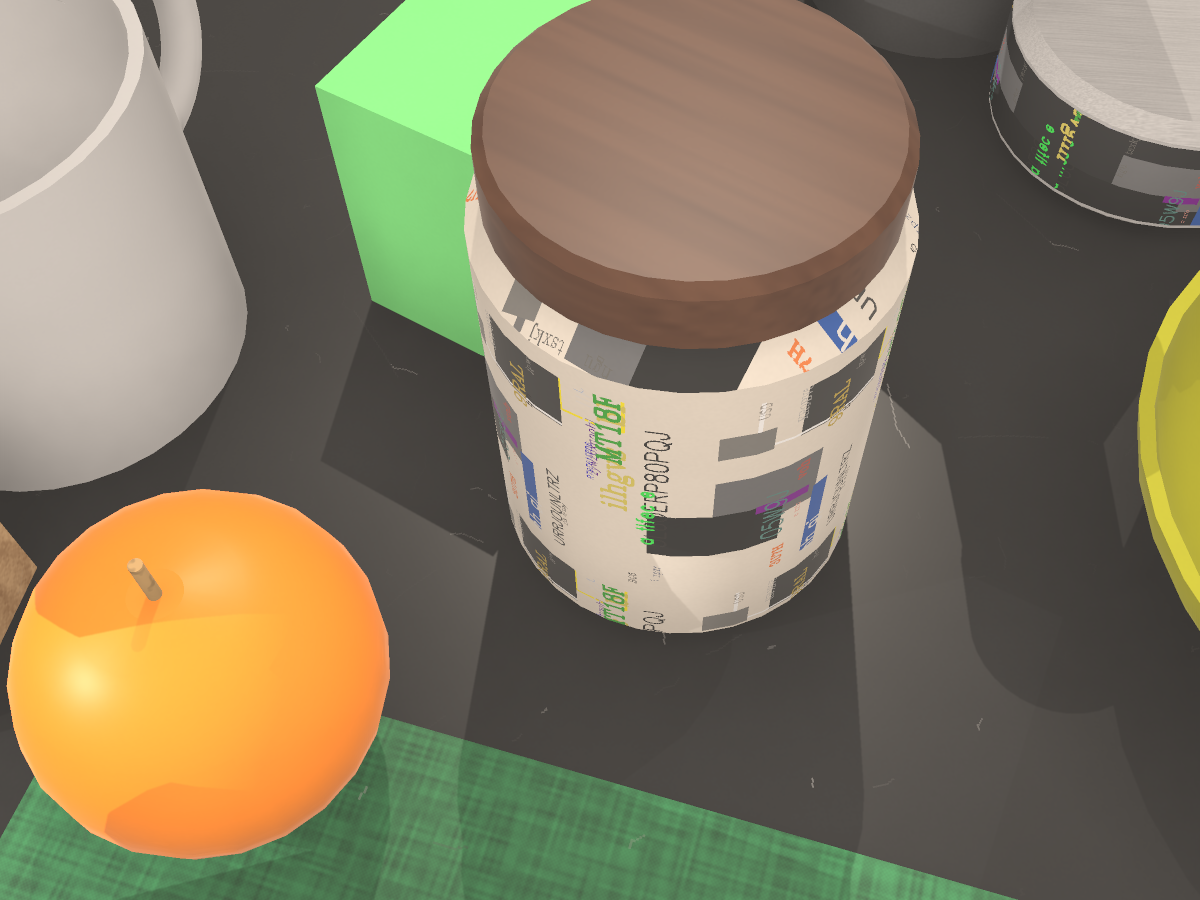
> How much distance separates the camera from the point at x=530, y=582?
283 millimeters
> How much distance separates the camera from the jar at x=688, y=295?
184 millimeters
> How much distance separates the camera from the point at x=556, y=487?
238 millimeters
> How much distance separates the camera from the point at x=503, y=444?
253 millimeters
> How much distance separates the camera from the point at x=496, y=470?
299 millimeters
> How much distance separates the camera from the point at x=769, y=890?
246 millimeters
